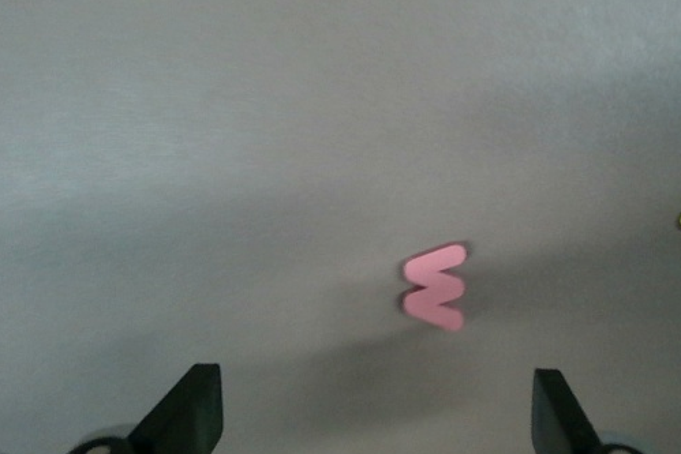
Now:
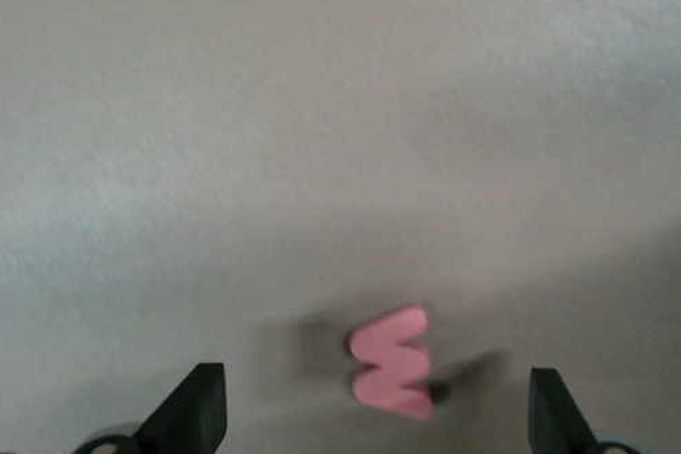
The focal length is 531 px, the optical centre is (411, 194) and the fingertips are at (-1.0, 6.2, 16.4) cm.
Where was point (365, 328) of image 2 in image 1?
[416, 258]
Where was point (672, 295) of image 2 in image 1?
[653, 253]
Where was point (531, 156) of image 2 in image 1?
[557, 136]
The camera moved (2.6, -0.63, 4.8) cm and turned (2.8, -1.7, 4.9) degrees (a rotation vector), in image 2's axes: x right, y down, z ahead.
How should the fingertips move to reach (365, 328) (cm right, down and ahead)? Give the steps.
In image 1: (416, 258)
Lens distortion: small
Corrected for the turn = (416, 258) rotated by (-2.8, 1.7, -4.9) degrees = (438, 283)
Shift in x = 438 - 365 = 73 px
Pixels from centre = 438 - 411 = 27 px
Depth = (focal length * move right - pixels from centre * move ahead) / shift = (531 * 2.6 - 27 * 4.8) / 73 = (1380.6 - 129.6) / 73 = 1251 / 73 = 17.1 cm
Right of the camera = (x - centre x) * depth / focal length = (365 - 411) * 17.1 / 531 = -1.5 cm
Down from the camera = (y - centre y) * depth / focal length = (328 - 194) * 17.1 / 531 = 4.3 cm
From the fingertips = (right, down, depth) - fingertips = (-1.5, 4.3, 17.1) - (-1.0, 6.2, 16.4) = (-0.5, -1.9, 0.7) cm
Between the fingers? no
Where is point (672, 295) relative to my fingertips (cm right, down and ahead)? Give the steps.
In image 1: (653, 253)
Lens distortion: small
Corrected for the turn = (653, 253) rotated by (-2.8, 1.7, -4.9) degrees = (679, 258)
Shift in y = 258 - 295 = -37 px
Pixels from centre = 258 - 194 = 64 px
Depth = (focal length * move down - pixels from centre * move ahead) / shift = (531 * (-0.63) - 64 * 4.8) / (-37) = (-334.53 - 307.2) / (-37) = -641.73 / (-37) = 17.3 cm
Right of the camera = (x - centre x) * depth / focal length = (672 - 411) * 17.3 / 531 = 8.5 cm
Down from the camera = (y - centre y) * depth / focal length = (295 - 194) * 17.3 / 531 = 3.3 cm
From the fingertips = (right, down, depth) - fingertips = (8.5, 3.3, 17.3) - (-1.0, 6.2, 16.4) = (9.5, -2.9, 0.9) cm
Between the fingers? no
